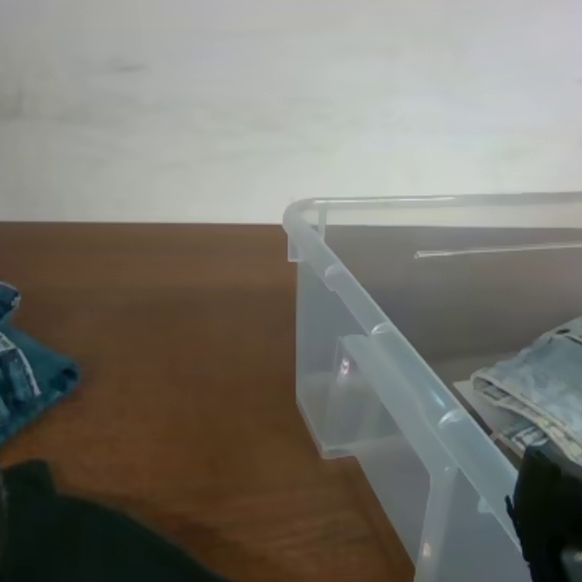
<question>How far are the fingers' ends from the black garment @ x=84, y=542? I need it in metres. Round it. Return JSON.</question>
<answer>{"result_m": 0.20}</answer>
